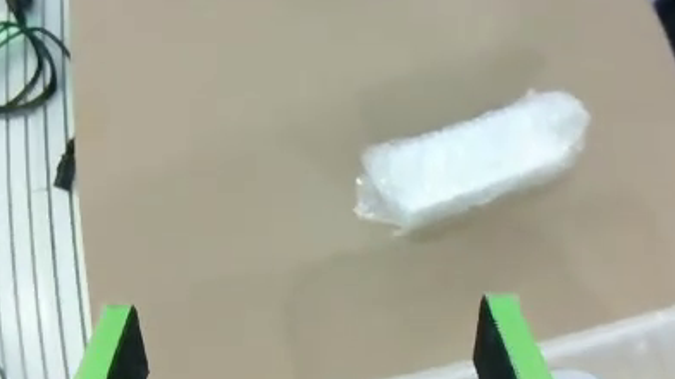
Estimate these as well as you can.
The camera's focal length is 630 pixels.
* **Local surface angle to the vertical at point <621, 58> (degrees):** 90
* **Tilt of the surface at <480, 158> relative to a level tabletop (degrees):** 3
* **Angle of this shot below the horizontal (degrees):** 75
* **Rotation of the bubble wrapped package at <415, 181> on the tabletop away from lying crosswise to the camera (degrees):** 17
